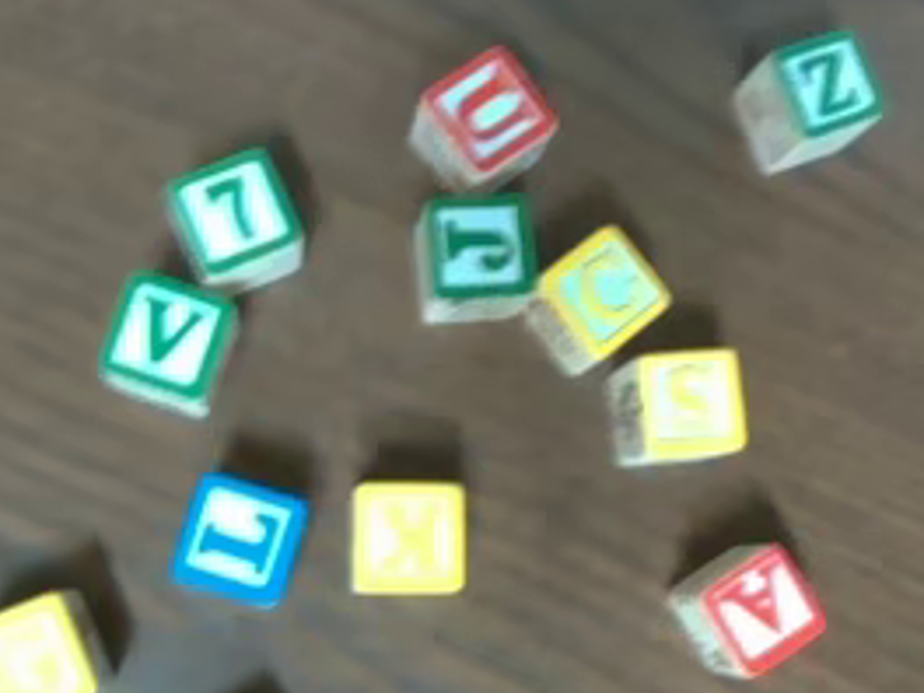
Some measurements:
The physical width of the pale-yellow-topped cube at [407, 561] comes out to 1.2 inches.
In camera coordinates, the pale-yellow-topped cube at [407, 561] has a depth of 12.5 inches.
